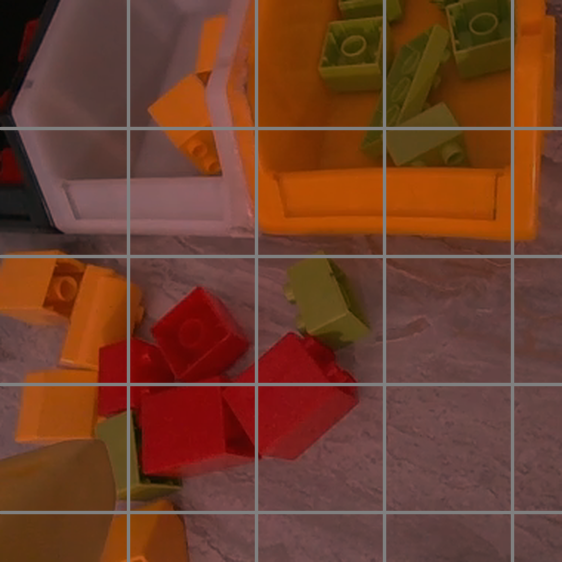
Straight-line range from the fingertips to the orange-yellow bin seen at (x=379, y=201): 15.4 cm.
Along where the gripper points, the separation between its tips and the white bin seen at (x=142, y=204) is 19.3 cm.
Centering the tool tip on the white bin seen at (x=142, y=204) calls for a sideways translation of 9.4 cm left.
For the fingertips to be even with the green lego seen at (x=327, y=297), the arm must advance 13.4 cm.
